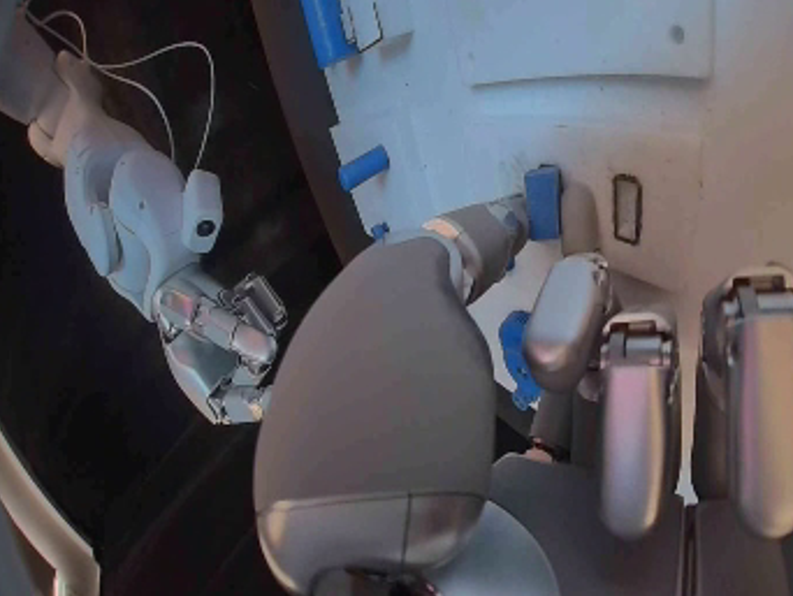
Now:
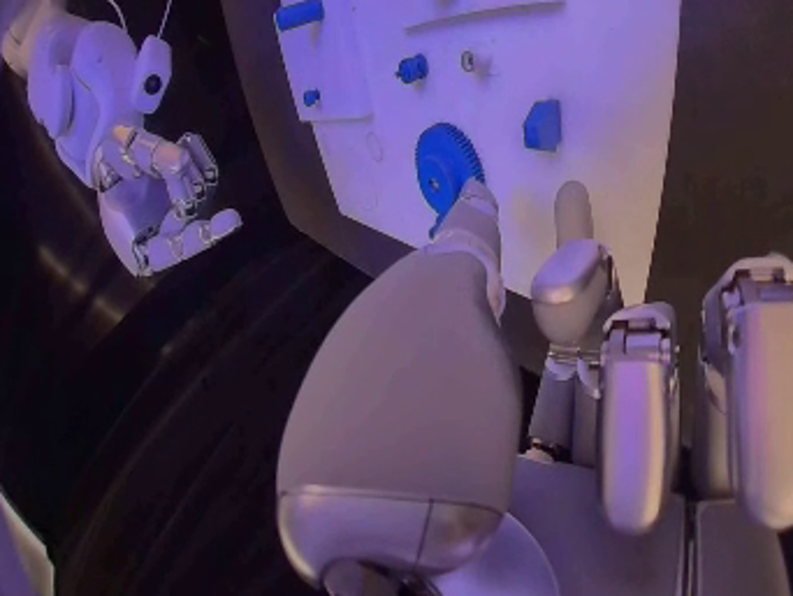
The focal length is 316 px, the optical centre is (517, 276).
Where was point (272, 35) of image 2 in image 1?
[328, 130]
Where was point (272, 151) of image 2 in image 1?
[332, 221]
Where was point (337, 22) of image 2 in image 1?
[405, 174]
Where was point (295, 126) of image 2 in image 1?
[358, 219]
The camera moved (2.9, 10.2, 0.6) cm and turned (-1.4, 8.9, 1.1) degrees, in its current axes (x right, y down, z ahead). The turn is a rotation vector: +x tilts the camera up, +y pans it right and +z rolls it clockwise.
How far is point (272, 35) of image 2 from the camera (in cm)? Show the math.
Match in image 1: (328, 130)
Lens distortion: too large to triangulate
Depth ≈ 29.6 cm
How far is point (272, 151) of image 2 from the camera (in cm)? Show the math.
Match in image 1: (332, 221)
Lens distortion: too large to triangulate
Depth ≈ 48.4 cm
